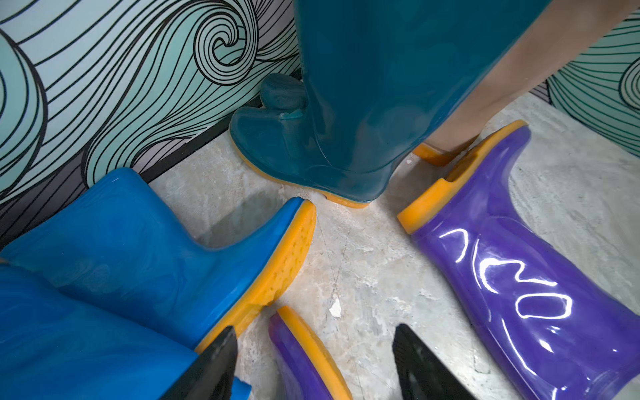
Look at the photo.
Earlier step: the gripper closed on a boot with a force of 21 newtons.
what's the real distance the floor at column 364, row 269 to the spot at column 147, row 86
0.364 m

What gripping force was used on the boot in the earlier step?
21 newtons

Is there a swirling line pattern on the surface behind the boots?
Yes, the surface behind the boots has swirling dark lines on it.

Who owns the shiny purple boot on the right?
The photo can't show who owns that boot.

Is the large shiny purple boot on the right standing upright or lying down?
It is lying down on the floor.

